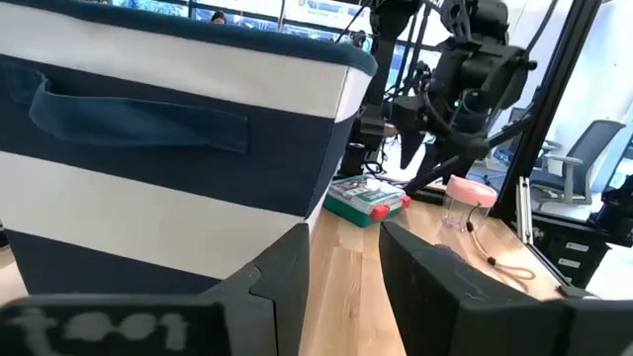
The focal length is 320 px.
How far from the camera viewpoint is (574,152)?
3486 millimetres

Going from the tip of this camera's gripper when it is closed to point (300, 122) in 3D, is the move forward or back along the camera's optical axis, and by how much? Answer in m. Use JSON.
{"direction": "forward", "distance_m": 0.079}

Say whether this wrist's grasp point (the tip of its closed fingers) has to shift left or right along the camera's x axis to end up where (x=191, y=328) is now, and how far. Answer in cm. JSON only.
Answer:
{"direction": "left", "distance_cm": 2.4}

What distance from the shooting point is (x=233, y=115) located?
19.1cm

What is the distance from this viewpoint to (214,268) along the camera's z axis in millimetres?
246

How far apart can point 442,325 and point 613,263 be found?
0.99 metres

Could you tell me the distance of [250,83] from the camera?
0.18 m

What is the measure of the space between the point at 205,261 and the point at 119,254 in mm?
70

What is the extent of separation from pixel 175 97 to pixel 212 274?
0.444 ft

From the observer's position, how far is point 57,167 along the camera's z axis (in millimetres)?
219

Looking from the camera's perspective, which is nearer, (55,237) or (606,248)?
(55,237)

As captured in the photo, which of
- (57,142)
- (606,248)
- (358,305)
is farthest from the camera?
(606,248)

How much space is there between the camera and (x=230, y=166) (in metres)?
0.21

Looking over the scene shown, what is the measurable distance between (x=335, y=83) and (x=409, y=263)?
0.407 feet

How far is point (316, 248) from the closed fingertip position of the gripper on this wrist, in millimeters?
385

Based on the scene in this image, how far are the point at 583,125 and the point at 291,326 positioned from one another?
4554mm

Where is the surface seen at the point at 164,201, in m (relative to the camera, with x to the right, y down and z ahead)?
(-0.110, 0.014, 0.228)

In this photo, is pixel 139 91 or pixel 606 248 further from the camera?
pixel 606 248

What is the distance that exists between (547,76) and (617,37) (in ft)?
12.32

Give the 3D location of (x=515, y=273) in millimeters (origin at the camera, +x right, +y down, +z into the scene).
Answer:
(328, 153, 528)

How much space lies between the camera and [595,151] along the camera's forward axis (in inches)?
134.82

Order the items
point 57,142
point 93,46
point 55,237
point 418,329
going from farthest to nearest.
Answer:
point 55,237 → point 57,142 → point 93,46 → point 418,329

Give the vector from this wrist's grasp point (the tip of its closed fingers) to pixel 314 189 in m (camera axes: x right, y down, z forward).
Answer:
(-0.013, -0.014, 0.096)

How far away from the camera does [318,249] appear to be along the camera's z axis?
19.08 inches

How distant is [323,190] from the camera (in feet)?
0.76

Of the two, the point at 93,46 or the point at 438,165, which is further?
the point at 438,165

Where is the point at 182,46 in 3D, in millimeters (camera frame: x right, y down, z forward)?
(-77, -76, 180)
